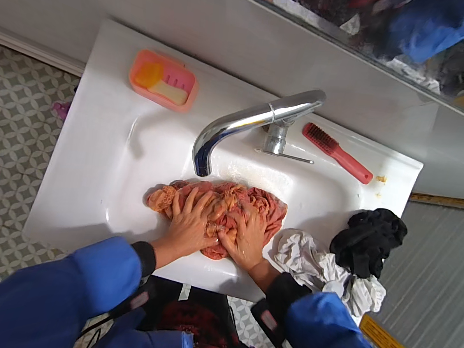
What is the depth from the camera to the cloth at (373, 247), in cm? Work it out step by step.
Opposite edges: (391, 211), (350, 272)
Actual size across the line of sight ~ 18.0 cm
Apparent size = sqrt((391 - 350)**2 + (272 - 211)**2) = 73 px
Focal length ~ 200 px
Distance = focal length * actual size / apparent size = 200 * 18.0 / 73 = 49.3 cm
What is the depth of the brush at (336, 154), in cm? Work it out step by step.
Opposite edges: (304, 126), (371, 180)
Actual size across the line of sight ~ 20.8 cm
Apparent size = sqrt((371 - 304)**2 + (180 - 126)**2) = 86 px
Distance = focal length * actual size / apparent size = 200 * 20.8 / 86 = 48.4 cm
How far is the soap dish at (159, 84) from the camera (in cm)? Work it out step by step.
Opposite edges: (132, 65), (196, 95)
Actual size across the line of sight ~ 14.4 cm
Apparent size = sqrt((196 - 132)**2 + (95 - 65)**2) = 71 px
Distance = focal length * actual size / apparent size = 200 * 14.4 / 71 = 40.6 cm
